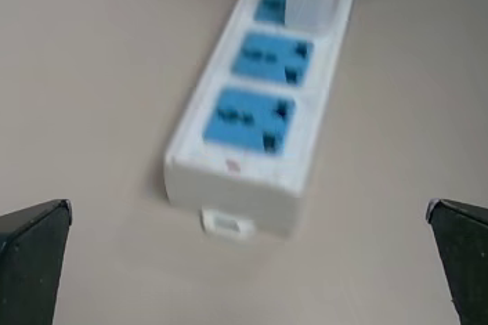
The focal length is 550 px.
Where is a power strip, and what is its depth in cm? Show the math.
Location: (244, 141)
Opposite edges: (203, 72), (325, 103)
Size in the image = √((325 − 203)² + (103 − 72)²) = 126 px
Actual size ≈ 5.5 cm
Distance = focal length × actual size ÷ size in the image = 550 × 5.5 ÷ 126 = 24.0 cm
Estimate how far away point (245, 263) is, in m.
0.220
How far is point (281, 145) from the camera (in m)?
0.219
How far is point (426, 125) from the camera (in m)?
0.261
